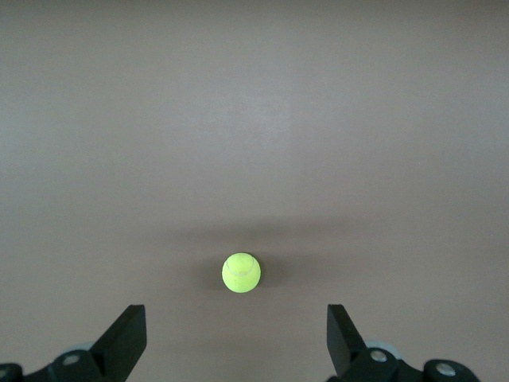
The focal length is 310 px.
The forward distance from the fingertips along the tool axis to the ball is 324 millimeters.
